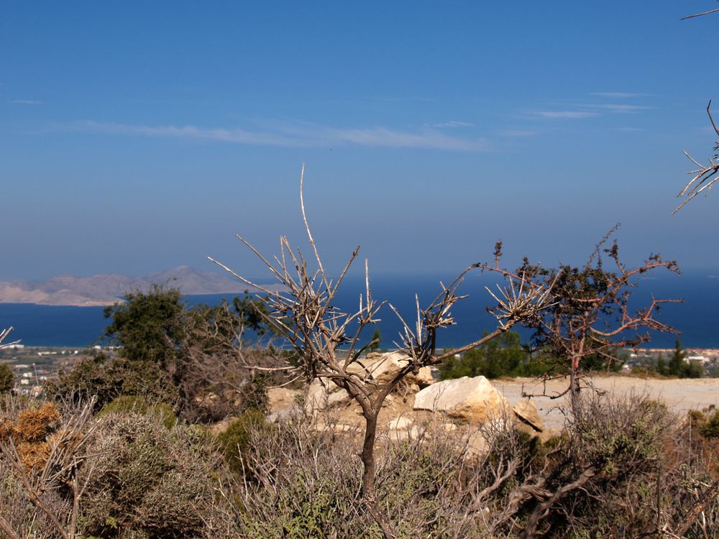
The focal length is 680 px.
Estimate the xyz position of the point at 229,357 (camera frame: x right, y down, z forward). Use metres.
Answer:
(-3.50, 2.38, 18.31)

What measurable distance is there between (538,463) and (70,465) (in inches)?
296

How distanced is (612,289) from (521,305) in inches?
242

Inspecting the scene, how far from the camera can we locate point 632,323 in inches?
383

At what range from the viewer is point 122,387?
1575 centimetres

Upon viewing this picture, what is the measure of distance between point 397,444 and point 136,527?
3422mm

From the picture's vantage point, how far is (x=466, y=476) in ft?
29.2

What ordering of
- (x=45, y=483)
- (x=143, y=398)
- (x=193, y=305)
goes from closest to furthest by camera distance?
(x=45, y=483), (x=143, y=398), (x=193, y=305)

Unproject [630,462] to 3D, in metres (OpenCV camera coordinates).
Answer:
(3.56, 2.53, 8.91)

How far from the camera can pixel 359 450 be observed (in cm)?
837

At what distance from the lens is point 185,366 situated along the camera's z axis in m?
17.7

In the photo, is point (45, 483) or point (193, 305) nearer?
point (45, 483)

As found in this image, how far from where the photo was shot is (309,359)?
467 centimetres

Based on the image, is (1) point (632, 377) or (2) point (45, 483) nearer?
(2) point (45, 483)

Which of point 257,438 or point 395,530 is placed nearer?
point 395,530

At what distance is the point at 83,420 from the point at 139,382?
7.33 m

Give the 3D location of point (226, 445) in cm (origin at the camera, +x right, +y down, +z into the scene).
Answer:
(-238, 314, 1209)

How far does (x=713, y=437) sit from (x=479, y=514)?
26.6ft

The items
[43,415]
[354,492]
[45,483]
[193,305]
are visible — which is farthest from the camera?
[193,305]

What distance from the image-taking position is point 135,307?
64.0ft

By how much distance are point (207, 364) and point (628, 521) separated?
39.7 feet

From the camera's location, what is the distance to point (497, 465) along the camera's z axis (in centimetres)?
1046

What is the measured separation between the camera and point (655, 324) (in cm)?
953
